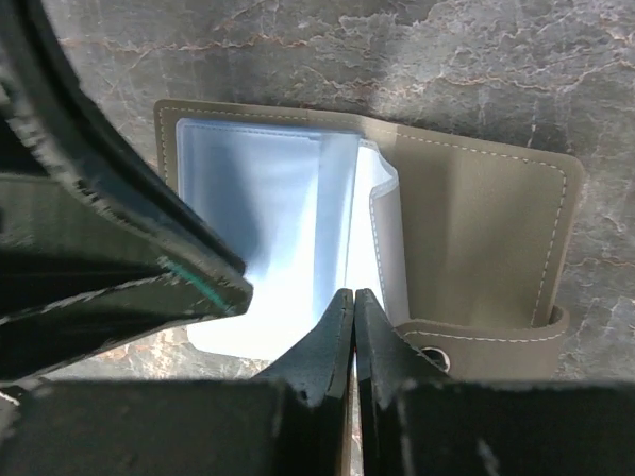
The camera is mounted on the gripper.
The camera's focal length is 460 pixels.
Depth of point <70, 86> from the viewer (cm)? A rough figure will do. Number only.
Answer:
12
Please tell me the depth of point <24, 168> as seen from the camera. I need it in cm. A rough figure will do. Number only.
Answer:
11
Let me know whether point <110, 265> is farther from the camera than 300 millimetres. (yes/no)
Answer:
No.
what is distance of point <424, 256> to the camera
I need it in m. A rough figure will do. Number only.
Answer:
0.17
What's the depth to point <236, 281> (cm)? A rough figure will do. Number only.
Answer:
16
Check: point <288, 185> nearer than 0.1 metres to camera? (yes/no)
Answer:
No.
